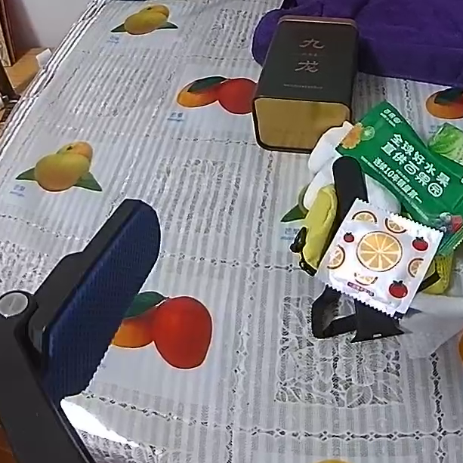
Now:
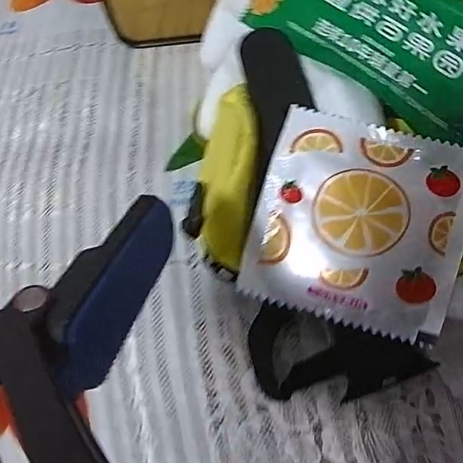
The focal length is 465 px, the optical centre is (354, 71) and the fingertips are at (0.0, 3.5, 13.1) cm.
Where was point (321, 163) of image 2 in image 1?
[365, 226]
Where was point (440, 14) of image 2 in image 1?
[435, 165]
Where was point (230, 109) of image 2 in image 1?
[324, 195]
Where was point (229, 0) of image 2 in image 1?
[329, 136]
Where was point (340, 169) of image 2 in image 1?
[373, 230]
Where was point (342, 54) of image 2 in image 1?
[384, 177]
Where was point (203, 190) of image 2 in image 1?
[306, 231]
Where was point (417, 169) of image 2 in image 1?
[409, 236]
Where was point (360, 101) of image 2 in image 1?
[389, 201]
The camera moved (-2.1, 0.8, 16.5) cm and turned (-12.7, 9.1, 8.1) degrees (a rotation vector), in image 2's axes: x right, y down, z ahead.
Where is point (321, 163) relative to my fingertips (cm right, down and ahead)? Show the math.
In image 1: (365, 226)
Lens distortion: too large to triangulate
Estimated depth ~ 14.0 cm
Right of the camera = (x - centre x) * depth / focal length = (321 - 354) * 14.0 / 465 = -1.0 cm
Down from the camera = (y - centre y) * depth / focal length = (163 - 71) * 14.0 / 465 = 2.8 cm
From the fingertips = (right, down, depth) - fingertips = (-1.0, 2.8, 14.0) - (0.0, 3.5, 13.1) = (-1.0, -0.7, 0.9) cm
Would closing now pinch that exact spot? maybe
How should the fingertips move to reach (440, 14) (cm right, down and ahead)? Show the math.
In image 1: (435, 165)
Lens distortion: small
Without the rotation = (435, 165) rotated by (12.7, -9.1, -8.1) degrees = (364, 53)
Parallax in x = 364 - 440 = -76 px
Pixels from centre = 364 - 354 = 10 px
Depth = (focal length * move right - pixels from centre * move ahead) / parallax = (465 * (-2.1) - 10 * 16.5) / (-76) = (-976.5 - 165) / (-76) = -1141.5 / (-76) = 15.0 cm
Right of the camera = (x - centre x) * depth / focal length = (440 - 354) * 15.0 / 465 = 2.8 cm
Down from the camera = (y - centre y) * depth / focal length = (14 - 71) * 15.0 / 465 = -1.8 cm
From the fingertips = (right, down, depth) - fingertips = (2.8, -1.8, 15.0) - (0.0, 3.5, 13.1) = (2.8, -5.3, 1.9) cm
Would closing now pinch that exact spot? no
